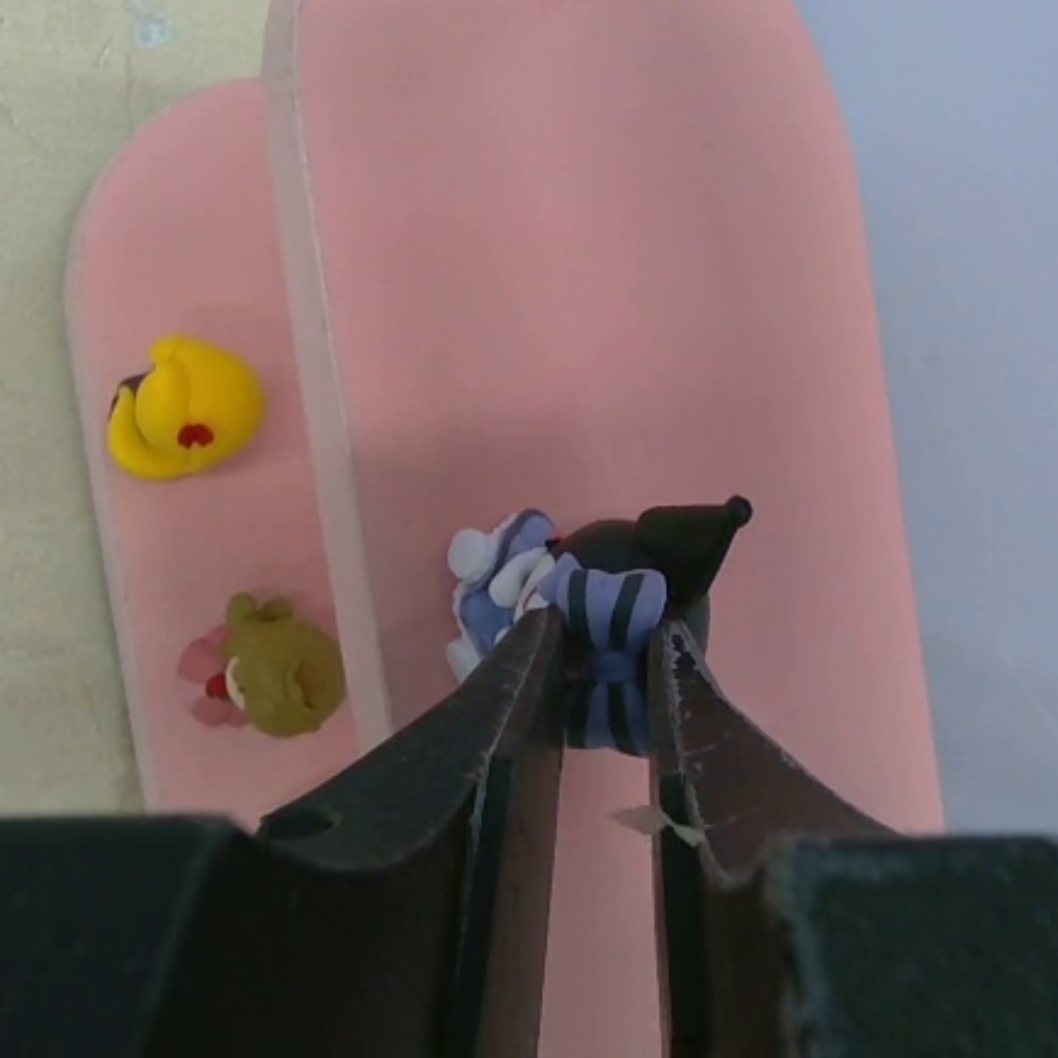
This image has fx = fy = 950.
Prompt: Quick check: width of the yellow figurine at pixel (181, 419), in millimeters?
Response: The estimated width of the yellow figurine at pixel (181, 419) is 31 millimeters.

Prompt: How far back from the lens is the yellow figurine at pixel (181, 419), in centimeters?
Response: In camera coordinates, the yellow figurine at pixel (181, 419) has a depth of 25.6 centimeters.

